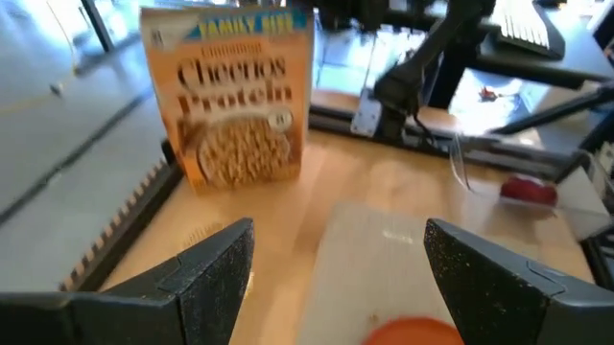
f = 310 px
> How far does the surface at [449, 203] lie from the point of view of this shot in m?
About 0.58 metres.
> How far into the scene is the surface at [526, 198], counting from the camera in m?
About 0.54 metres.
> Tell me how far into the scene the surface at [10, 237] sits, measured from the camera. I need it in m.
About 1.47 metres.
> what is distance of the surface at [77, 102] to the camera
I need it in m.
About 2.27 metres.
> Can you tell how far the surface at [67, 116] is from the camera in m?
About 2.15 metres.
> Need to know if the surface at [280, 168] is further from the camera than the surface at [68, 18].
Nope.
